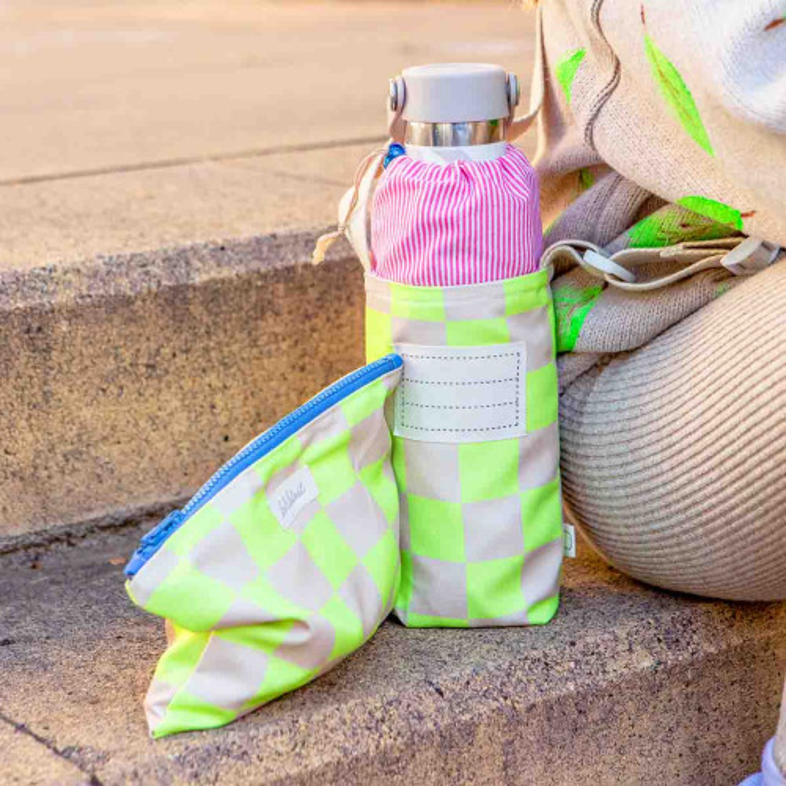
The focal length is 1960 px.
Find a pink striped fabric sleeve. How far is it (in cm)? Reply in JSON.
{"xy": [456, 220], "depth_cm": 96.1}
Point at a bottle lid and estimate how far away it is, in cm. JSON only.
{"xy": [455, 93], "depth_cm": 96.3}
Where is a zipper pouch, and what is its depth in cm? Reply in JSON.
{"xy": [277, 560], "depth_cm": 93.6}
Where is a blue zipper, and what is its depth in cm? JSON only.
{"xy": [258, 453], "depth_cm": 93.2}
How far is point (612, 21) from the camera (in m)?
0.962
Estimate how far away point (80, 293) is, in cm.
112.1
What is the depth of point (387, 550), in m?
0.988
